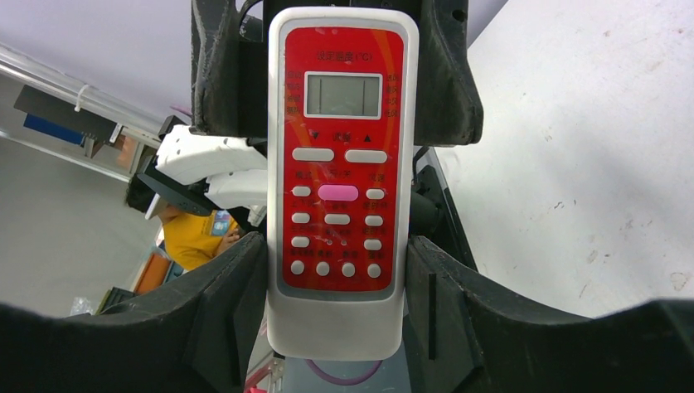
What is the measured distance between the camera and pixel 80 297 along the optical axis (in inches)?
103.16

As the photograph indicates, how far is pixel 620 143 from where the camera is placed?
0.315 meters

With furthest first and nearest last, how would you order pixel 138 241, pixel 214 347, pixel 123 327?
pixel 138 241
pixel 214 347
pixel 123 327

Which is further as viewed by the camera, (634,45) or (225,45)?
(634,45)

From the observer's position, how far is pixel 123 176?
330.8 cm

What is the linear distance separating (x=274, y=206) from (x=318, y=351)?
0.202ft

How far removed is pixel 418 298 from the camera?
12.7 cm

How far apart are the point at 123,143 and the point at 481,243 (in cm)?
343.8

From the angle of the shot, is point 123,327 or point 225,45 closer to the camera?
point 123,327

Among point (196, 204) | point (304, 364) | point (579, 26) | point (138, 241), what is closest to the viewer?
point (579, 26)

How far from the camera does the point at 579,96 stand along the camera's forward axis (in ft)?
1.219

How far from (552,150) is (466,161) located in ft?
0.429

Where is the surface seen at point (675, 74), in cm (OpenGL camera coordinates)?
(27.4, 10.2, -29.9)

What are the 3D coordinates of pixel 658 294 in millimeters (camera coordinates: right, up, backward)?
(217, -68, -249)

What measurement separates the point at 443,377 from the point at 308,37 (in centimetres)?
11.5

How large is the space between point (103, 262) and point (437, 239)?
3.192 metres

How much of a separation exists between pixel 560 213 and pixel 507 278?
0.264 feet

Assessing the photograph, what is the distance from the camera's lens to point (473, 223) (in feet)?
1.434

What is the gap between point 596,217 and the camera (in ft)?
1.010

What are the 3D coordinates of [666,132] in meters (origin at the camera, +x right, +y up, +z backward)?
(0.255, 0.051, -0.286)

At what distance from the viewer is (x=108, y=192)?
10.623 feet

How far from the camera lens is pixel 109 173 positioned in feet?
10.759

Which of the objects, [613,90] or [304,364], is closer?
[613,90]
